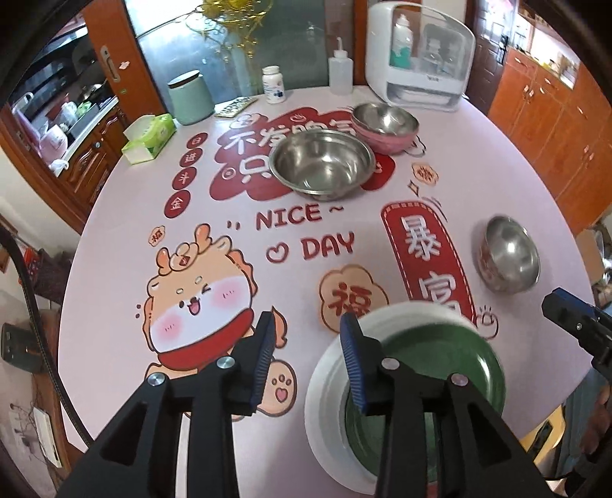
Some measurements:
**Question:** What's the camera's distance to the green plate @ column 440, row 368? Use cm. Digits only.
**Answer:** 19.5

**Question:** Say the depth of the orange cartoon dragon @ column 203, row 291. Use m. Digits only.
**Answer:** 0.287

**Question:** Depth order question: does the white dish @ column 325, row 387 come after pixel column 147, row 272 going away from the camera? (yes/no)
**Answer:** No.

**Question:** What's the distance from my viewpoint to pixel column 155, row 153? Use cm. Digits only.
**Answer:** 44.8

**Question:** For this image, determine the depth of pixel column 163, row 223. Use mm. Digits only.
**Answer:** 349

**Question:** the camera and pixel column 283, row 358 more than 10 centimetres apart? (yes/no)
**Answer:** Yes.

